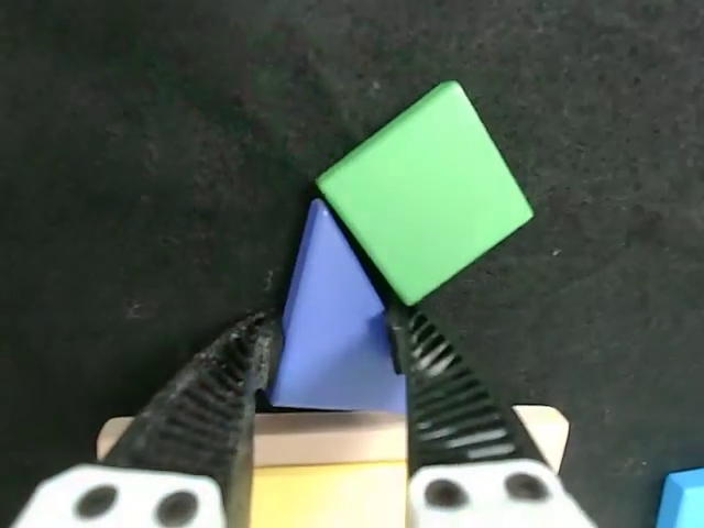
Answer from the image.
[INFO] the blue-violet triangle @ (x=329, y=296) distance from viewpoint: 0.119 m
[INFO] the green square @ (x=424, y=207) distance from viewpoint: 0.112 m
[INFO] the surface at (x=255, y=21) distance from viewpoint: 0.103 m
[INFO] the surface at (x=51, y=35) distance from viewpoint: 0.098 m
